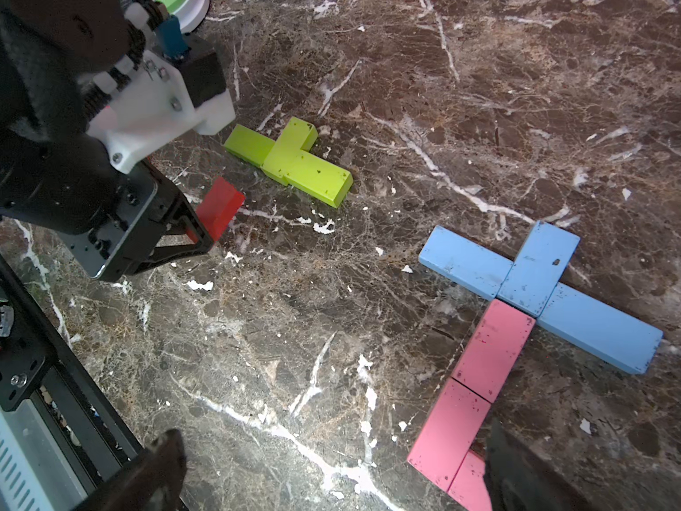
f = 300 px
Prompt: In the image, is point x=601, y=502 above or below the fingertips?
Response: Below

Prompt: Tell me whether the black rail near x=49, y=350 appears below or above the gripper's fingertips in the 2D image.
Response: Above

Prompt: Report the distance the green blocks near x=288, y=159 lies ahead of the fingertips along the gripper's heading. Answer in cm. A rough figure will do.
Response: Roughly 24 cm

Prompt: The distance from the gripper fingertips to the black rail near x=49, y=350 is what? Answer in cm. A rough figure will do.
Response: Roughly 39 cm

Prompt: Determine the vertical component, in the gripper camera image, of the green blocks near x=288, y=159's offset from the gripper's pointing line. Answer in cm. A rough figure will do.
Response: Up: 5 cm

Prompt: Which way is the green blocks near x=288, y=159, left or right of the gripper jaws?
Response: Left

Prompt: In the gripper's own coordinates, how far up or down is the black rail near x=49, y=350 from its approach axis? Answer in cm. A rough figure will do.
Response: Down: 13 cm

